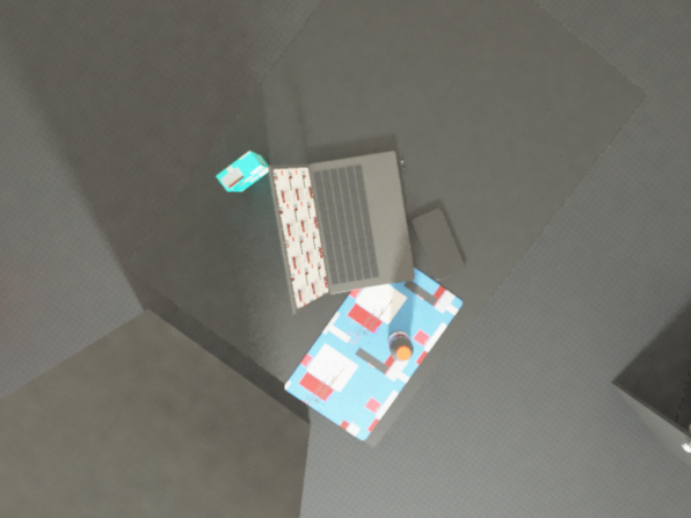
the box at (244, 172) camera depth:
1.22 metres
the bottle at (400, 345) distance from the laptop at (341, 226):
0.30 metres
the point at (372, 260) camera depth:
1.41 metres
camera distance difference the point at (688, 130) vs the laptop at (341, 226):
0.84 metres
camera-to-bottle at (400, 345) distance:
1.35 metres
